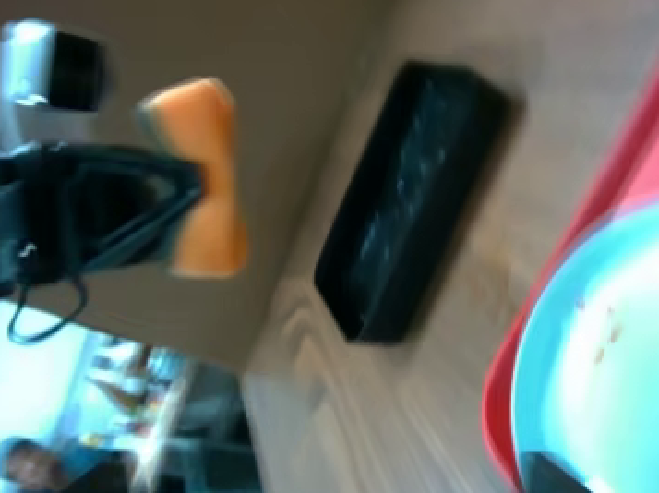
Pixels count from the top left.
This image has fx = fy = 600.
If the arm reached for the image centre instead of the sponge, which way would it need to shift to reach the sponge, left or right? left
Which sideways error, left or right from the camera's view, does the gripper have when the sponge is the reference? right
